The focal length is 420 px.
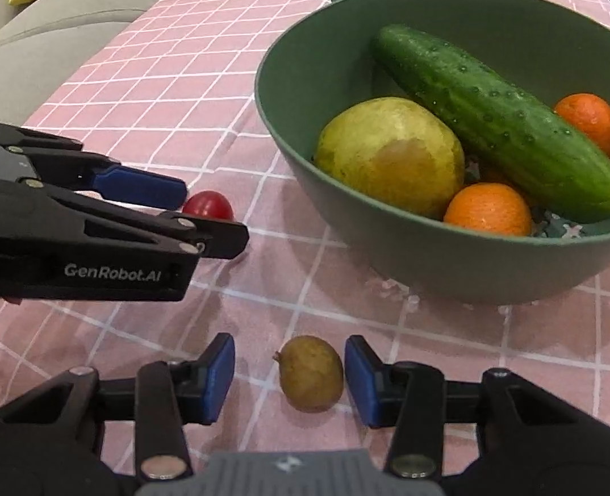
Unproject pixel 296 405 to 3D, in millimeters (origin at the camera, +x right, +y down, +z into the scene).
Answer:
(-3, 60, 154)

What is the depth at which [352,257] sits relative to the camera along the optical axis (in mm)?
203

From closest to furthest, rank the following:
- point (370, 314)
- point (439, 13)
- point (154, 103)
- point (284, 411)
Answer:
point (284, 411) → point (370, 314) → point (439, 13) → point (154, 103)

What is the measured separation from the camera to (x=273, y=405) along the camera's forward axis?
16.6cm

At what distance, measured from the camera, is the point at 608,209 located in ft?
0.423

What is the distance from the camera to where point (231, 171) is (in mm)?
254

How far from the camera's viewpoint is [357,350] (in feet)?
0.398

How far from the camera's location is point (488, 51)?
0.221 meters

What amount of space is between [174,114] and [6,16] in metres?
1.017

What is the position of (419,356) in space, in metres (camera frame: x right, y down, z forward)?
(0.048, 0.045, 0.169)

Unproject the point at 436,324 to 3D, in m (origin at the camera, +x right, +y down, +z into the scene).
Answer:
(0.057, 0.033, 0.176)

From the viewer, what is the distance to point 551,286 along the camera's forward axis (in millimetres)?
127

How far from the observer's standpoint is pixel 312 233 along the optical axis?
21.6cm

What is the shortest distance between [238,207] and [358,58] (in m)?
0.109

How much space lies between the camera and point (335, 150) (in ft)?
0.577

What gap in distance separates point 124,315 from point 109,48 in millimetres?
397

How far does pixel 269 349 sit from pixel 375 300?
0.052 m

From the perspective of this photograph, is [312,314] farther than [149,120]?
No

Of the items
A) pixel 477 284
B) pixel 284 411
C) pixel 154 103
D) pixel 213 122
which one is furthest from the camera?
pixel 154 103

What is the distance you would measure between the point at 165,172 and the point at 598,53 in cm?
27.5

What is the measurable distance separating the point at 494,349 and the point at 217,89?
27.5cm

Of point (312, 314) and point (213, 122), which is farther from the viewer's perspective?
point (213, 122)

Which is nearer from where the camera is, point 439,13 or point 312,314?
point 312,314
